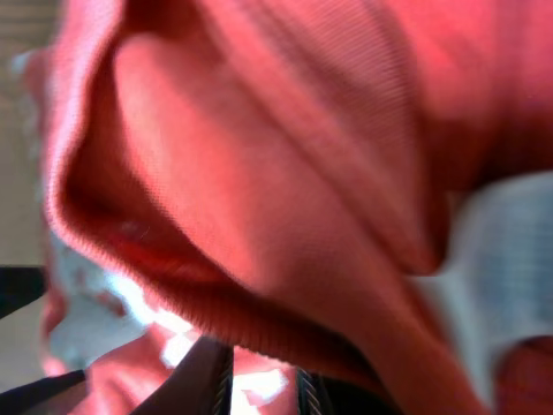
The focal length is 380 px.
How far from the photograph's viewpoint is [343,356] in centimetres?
7.2

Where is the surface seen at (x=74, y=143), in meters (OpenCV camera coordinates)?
(-0.059, -0.019, 0.107)

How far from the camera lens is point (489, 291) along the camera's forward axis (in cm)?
10.6

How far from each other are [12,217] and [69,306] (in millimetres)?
116

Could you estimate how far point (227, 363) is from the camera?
0.08m

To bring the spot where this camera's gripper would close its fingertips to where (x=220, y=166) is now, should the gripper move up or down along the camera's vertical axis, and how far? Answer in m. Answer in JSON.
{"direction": "up", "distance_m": 0.044}

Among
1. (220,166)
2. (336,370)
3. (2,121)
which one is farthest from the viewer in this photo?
(2,121)

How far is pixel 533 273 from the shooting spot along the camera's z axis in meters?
0.11

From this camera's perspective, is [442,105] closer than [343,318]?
No

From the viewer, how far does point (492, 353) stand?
107 mm

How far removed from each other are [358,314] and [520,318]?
6.1 centimetres

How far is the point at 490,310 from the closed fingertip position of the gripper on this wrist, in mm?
64

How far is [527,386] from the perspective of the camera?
0.11 meters

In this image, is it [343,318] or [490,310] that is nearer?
[343,318]

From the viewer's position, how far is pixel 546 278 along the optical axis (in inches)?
4.21

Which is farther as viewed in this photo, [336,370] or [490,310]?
[490,310]

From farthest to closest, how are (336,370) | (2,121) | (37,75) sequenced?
(2,121) > (37,75) > (336,370)

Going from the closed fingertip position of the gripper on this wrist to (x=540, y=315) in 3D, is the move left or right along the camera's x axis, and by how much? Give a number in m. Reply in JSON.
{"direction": "right", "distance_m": 0.078}

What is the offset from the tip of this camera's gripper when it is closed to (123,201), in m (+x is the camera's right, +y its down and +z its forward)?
(-0.040, -0.036, 0.009)

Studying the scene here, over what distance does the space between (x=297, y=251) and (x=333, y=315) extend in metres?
0.01

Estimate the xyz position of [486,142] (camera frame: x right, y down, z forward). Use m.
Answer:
(0.062, -0.019, 0.111)

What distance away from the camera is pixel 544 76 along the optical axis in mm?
102

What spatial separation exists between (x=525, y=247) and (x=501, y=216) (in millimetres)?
11

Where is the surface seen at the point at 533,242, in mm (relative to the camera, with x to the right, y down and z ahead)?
(72, 10, 106)

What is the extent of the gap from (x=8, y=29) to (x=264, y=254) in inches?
9.07

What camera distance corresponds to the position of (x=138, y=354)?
0.13m
